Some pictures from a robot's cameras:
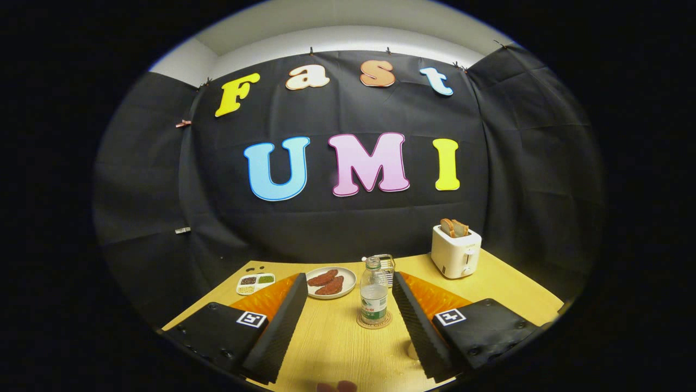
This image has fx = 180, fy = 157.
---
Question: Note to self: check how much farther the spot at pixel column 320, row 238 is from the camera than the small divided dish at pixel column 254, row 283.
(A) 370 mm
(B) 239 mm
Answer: B

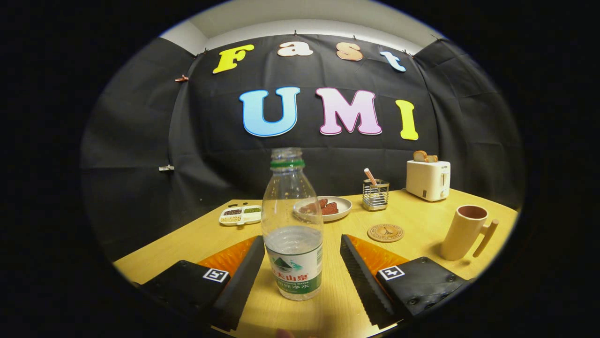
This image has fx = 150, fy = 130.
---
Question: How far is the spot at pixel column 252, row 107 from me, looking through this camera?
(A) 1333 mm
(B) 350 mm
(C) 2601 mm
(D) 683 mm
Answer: D

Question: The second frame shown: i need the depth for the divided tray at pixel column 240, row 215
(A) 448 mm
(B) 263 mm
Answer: A

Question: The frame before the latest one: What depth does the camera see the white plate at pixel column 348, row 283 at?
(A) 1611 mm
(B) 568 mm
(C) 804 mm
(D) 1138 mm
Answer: B

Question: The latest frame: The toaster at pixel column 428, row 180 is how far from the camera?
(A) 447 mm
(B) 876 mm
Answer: A

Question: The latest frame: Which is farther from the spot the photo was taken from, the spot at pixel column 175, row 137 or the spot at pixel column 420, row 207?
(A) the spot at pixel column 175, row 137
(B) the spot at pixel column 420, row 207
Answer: A

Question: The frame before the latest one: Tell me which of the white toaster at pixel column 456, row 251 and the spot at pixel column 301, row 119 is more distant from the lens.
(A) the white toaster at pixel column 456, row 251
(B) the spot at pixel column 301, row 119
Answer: B

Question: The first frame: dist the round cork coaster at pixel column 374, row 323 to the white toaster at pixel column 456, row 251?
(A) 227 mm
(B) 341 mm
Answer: B

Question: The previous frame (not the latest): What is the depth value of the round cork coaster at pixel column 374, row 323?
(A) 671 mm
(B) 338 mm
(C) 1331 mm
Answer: B

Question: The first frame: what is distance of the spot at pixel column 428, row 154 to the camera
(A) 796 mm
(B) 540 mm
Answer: A

